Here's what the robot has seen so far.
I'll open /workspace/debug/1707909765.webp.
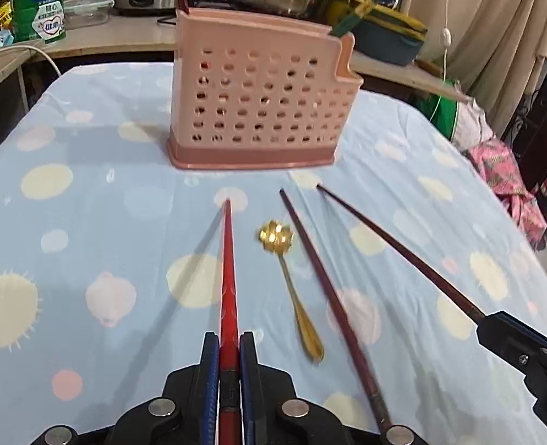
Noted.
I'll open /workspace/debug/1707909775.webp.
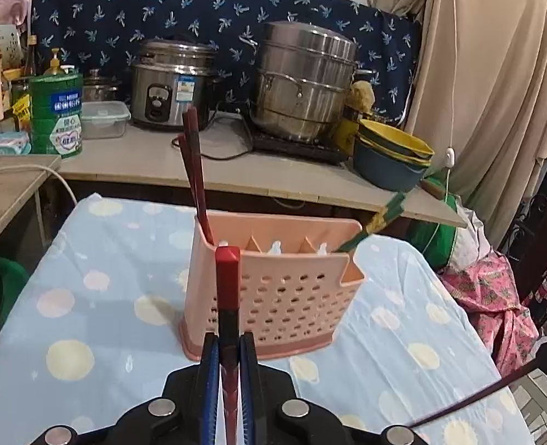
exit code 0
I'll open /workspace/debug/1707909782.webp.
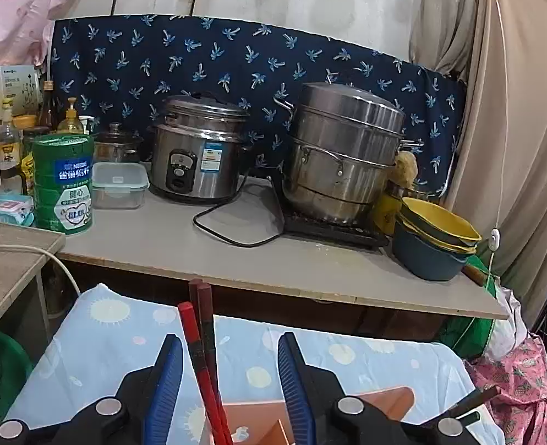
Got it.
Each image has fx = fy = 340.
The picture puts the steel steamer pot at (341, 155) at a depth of 74.4 cm.
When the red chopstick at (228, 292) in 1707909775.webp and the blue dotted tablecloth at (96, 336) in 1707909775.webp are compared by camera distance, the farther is the blue dotted tablecloth.
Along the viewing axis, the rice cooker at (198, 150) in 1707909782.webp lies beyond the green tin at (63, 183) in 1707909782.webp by 25.7 cm.
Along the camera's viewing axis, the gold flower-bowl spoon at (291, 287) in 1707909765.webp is 24.7 cm out.
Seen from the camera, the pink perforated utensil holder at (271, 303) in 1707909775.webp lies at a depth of 31.4 cm.
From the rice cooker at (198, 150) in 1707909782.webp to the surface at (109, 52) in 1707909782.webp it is 53.4 cm.
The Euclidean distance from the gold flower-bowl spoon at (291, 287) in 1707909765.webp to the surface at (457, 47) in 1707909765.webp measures 142.0 cm.
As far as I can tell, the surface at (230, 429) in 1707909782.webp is 21.6 cm from the camera.
